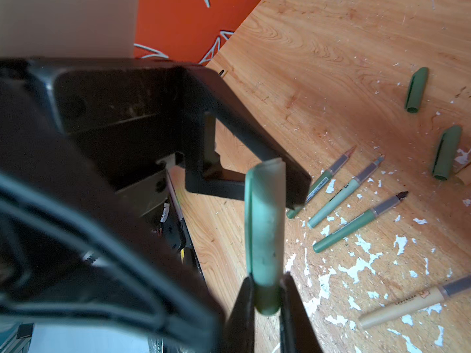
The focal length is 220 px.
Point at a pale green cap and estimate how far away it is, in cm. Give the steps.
Location: (264, 229)
Opposite edges: (263, 314), (265, 160)
Apparent size = √((265 - 263)² + (314 - 160)²) = 154 px
Real size ≈ 5.7 cm
Depth = focal length × real size / apparent size = 220 × 5.7 / 154 = 8.1 cm
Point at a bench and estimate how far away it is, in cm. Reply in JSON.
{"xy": [369, 39], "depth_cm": 35.5}
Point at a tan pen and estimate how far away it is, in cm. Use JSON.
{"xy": [420, 300], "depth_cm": 20.8}
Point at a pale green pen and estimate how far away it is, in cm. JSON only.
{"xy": [345, 192], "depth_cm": 27.5}
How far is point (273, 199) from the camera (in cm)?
8.2
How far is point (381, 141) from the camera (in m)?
0.284
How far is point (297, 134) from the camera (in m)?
0.357
